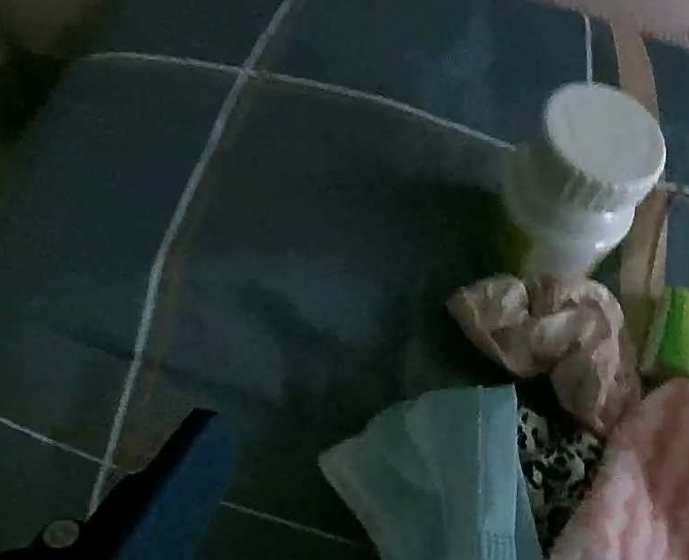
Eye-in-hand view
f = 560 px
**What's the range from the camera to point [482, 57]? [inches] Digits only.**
12.2

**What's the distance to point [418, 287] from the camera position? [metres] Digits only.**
0.246

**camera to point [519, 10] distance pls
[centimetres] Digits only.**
33.4

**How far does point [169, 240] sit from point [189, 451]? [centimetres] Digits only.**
17.2

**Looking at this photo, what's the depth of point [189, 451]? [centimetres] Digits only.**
9.5

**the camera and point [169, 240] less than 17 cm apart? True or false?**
false

